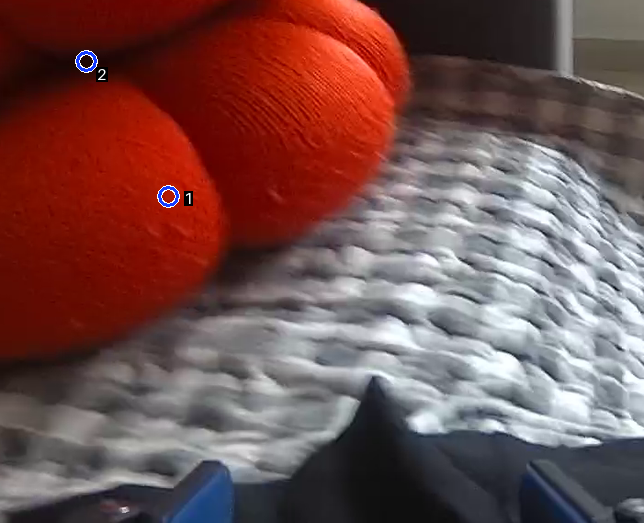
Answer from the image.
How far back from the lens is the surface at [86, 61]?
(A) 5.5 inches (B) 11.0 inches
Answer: (B) 11.0 inches
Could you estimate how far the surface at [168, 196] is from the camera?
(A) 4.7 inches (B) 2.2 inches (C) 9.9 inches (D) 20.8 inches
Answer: (C) 9.9 inches
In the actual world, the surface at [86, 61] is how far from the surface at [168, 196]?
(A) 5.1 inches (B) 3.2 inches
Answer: (B) 3.2 inches
